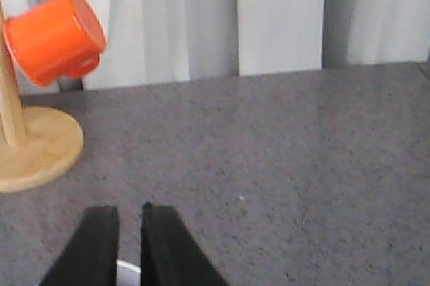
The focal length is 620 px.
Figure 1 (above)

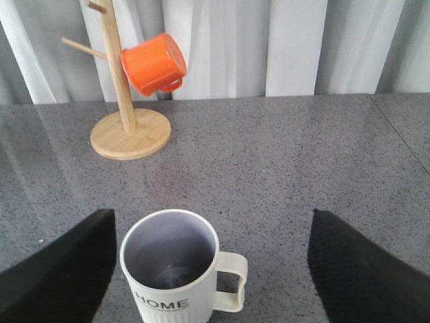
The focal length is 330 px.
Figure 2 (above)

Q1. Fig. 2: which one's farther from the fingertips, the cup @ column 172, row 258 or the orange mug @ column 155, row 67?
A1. orange mug

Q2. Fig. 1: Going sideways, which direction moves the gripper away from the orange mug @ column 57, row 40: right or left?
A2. right

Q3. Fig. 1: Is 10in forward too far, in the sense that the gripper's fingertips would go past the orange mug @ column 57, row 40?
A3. No.

